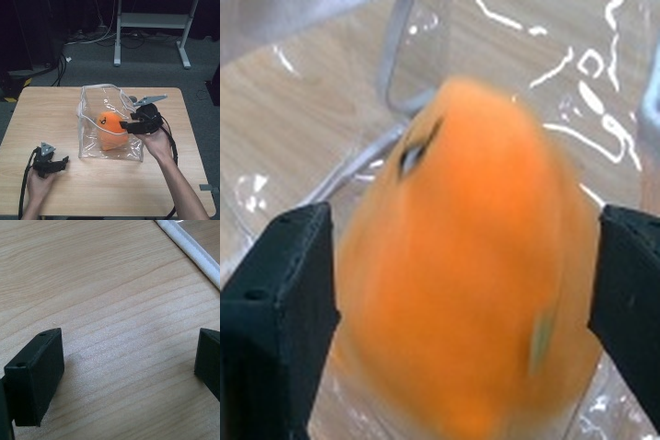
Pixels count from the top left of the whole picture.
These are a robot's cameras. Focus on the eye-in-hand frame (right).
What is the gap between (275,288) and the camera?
0.076m

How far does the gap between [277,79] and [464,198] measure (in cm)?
27.8

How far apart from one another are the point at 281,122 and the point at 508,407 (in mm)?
276

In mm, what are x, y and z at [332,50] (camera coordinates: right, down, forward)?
(-79, -124, 410)

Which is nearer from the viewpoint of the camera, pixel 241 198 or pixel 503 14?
pixel 241 198

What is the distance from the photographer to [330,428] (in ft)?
0.901

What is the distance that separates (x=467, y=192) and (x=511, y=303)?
38 millimetres

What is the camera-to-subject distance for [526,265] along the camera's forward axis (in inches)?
6.99

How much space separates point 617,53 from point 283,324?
0.384 metres

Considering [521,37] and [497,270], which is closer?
[497,270]

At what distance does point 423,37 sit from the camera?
32.0 centimetres

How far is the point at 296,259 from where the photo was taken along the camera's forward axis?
0.277 ft

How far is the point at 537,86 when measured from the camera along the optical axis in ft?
1.274

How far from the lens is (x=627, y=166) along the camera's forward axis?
13.60 inches

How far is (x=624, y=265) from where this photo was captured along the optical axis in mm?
95

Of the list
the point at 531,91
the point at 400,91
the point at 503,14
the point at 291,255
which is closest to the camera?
the point at 291,255

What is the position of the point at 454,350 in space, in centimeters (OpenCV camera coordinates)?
(0.5, 4.3, 18.3)
